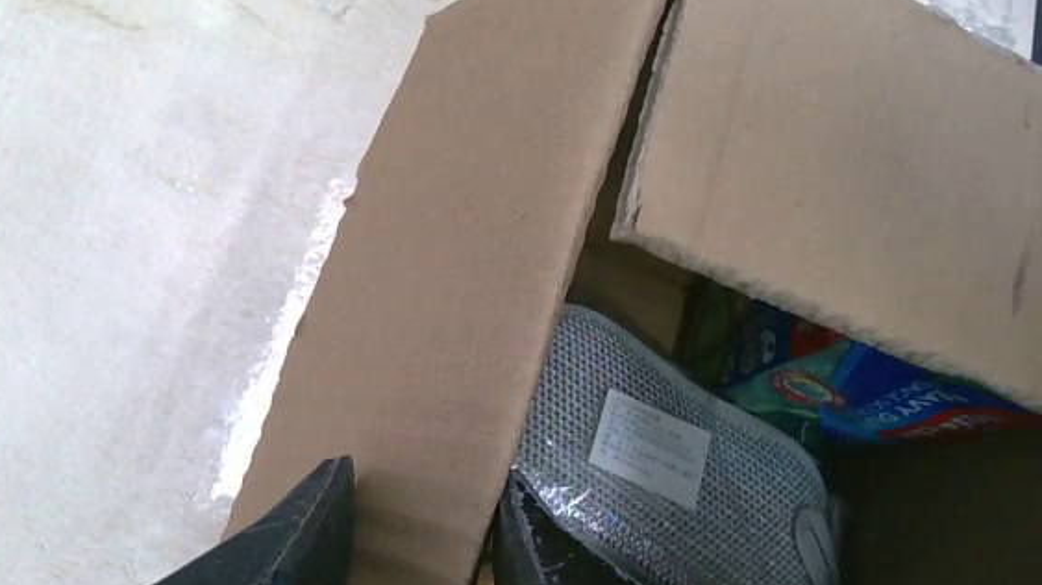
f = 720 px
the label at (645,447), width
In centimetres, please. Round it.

3 centimetres

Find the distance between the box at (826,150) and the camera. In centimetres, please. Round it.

17 centimetres

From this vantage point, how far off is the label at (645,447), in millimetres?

244 millimetres

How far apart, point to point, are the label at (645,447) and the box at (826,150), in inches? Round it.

4 inches

